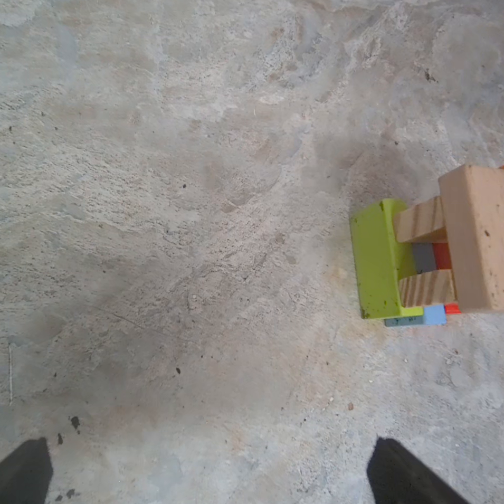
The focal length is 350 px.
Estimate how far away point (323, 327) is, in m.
0.201
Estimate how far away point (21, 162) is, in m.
0.175
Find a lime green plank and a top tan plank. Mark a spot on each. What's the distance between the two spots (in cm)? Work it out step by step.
Lime green plank: at (383, 258), depth ≈ 19.4 cm
Top tan plank: at (486, 230), depth ≈ 14.8 cm
Difference across the image ≈ 2.4 cm
Depth difference = 19.4 - 14.8 = 4.6 cm
Total distance = sqrt(difference across the image^2 + depth difference^2) = sqrt(2.4^2 + 4.6^2) = 5.2 cm
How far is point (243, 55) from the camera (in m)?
0.228
